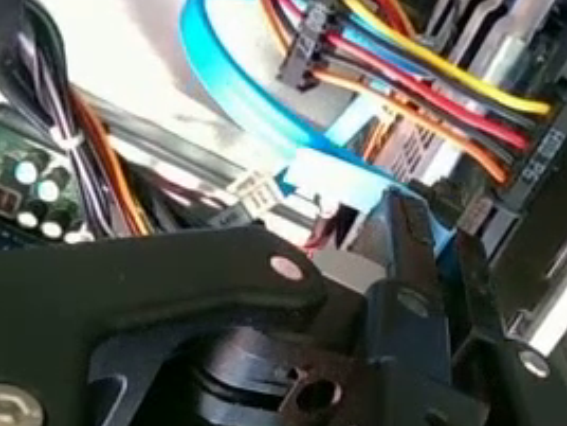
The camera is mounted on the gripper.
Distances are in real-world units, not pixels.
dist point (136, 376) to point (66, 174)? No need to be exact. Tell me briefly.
229 millimeters or so.
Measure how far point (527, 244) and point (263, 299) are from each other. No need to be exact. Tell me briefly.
roughly 87 millimeters
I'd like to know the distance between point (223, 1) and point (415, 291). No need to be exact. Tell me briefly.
I'd say 210 millimeters.
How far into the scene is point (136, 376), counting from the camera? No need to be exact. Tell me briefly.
I'd say 95 millimeters.
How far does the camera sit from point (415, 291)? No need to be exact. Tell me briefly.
About 124 millimeters from the camera.
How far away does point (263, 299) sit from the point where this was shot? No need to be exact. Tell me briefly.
About 105 millimeters.
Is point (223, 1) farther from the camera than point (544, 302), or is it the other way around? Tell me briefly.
Point (223, 1) is deeper.
